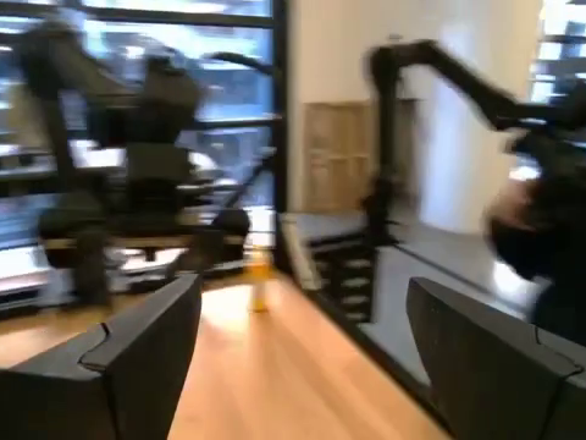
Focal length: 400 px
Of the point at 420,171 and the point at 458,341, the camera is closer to the point at 458,341.
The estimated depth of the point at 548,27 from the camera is 125.0 in.
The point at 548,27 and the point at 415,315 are 154.8 in apart.
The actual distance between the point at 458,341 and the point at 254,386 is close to 17.3 in.
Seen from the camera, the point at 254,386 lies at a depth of 18.8 in.
